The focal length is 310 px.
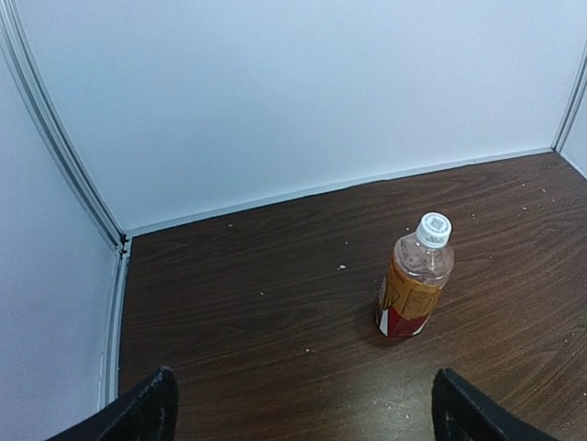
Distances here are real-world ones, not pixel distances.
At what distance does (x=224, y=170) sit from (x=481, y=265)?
47.0 cm

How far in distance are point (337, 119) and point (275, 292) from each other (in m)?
0.31

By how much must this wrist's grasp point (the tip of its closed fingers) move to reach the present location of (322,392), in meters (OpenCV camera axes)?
(0.024, 0.144, 0.246)

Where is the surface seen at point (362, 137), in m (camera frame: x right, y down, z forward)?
(0.115, -0.173, 0.553)

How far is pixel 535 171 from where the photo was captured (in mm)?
604

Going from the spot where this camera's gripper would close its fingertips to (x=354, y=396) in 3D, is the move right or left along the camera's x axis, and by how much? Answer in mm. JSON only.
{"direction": "right", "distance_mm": 63}

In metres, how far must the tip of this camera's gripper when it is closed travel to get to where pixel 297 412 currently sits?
0.28

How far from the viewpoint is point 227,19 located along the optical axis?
362mm

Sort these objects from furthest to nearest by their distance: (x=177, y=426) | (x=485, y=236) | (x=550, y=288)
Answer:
(x=485, y=236) → (x=550, y=288) → (x=177, y=426)

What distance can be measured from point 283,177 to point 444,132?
13.86 inches

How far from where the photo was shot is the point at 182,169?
1.684 ft

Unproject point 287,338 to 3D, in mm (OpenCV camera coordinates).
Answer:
(-18, 144, 392)

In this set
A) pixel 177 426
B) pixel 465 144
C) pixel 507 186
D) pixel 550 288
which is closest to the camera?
pixel 177 426

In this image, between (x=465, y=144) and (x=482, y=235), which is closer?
(x=482, y=235)

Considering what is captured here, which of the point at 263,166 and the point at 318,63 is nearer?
the point at 318,63

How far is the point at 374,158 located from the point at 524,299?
1.250 ft

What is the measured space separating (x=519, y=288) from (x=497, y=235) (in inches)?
4.43

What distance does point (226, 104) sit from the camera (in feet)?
1.49

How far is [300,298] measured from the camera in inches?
17.10

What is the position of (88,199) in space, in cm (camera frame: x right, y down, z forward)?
(-38.9, -5.5, 47.1)

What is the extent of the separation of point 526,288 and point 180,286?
55.8cm

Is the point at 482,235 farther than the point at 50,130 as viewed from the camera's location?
Yes

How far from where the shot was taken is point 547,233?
471mm

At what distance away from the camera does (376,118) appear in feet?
1.74

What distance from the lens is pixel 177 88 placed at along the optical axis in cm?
41.5

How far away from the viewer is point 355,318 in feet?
1.33

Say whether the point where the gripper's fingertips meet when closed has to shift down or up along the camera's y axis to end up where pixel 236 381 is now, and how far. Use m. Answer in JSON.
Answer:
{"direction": "down", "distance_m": 0.139}
